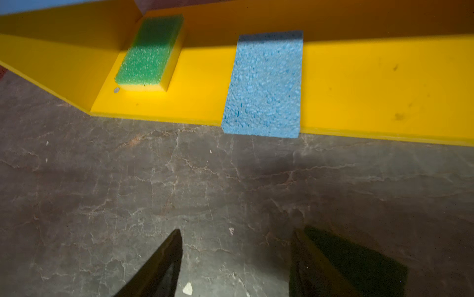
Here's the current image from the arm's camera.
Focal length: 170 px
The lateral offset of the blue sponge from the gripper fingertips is 3.4 centimeters right.
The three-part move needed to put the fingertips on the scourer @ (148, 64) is 10.6 centimeters left, 7.6 centimeters up and 17.6 centimeters forward.
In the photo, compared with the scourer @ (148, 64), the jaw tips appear lower.
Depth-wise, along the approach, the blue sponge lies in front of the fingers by 11.2 centimeters.
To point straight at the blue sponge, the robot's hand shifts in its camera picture up.
